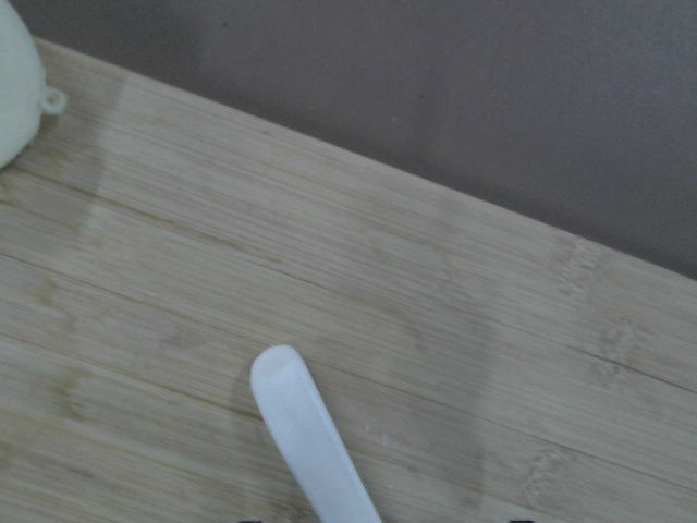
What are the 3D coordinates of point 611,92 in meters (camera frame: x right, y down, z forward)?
(0.088, -0.058, 0.170)

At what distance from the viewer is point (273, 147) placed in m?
0.152

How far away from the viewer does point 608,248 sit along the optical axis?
0.527ft

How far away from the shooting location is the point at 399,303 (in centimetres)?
15.7

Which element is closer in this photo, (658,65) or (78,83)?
(78,83)

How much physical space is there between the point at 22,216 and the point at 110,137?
35 millimetres

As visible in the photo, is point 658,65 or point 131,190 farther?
point 658,65

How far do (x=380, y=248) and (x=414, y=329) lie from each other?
27mm

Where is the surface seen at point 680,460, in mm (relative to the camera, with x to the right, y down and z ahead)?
(109, 65, 166)

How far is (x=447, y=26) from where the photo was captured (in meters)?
0.166

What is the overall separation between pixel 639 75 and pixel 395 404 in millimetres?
137

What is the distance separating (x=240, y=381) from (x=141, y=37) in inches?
4.44

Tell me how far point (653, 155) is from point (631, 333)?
62mm

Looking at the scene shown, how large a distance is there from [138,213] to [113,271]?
0.063ft

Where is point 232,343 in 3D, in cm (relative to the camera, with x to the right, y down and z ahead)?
(-3.5, 2.4, 15.4)

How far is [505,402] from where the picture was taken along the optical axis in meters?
0.161

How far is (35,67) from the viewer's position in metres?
0.131

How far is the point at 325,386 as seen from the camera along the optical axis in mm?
157

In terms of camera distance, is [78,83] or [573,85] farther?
[573,85]

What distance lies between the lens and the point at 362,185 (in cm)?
15.4

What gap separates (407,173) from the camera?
0.511 ft
